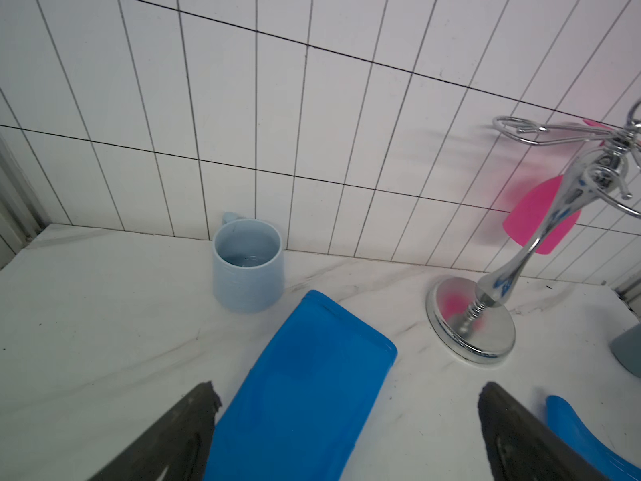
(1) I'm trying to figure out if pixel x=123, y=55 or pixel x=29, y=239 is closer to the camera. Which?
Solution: pixel x=123, y=55
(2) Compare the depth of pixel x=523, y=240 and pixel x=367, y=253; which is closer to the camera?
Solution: pixel x=523, y=240
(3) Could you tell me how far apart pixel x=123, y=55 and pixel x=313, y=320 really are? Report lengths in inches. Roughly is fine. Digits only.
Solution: 14
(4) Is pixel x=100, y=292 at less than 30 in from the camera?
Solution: Yep
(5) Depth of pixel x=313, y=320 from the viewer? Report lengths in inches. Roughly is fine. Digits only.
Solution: 14
